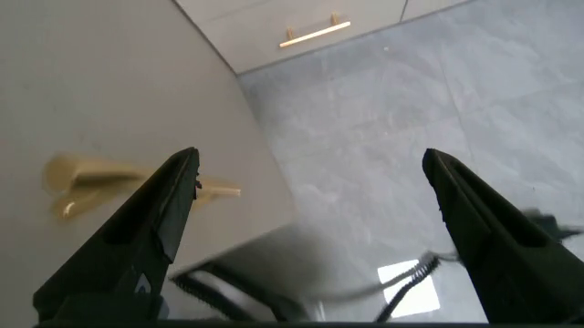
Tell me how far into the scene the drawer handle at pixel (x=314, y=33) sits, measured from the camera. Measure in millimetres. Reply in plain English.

That's 638 millimeters.

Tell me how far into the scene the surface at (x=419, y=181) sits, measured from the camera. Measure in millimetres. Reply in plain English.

That's 736 millimeters.

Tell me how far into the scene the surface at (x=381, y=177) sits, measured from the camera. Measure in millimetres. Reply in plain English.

That's 754 millimeters.

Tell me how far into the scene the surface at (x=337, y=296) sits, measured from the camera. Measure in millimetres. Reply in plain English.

That's 745 millimeters.

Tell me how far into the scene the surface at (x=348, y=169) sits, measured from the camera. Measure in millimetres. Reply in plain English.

That's 773 millimeters.

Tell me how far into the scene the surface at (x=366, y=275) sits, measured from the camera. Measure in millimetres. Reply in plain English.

That's 736 millimeters.

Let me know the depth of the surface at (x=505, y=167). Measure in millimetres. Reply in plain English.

Somewhere near 699 millimeters.

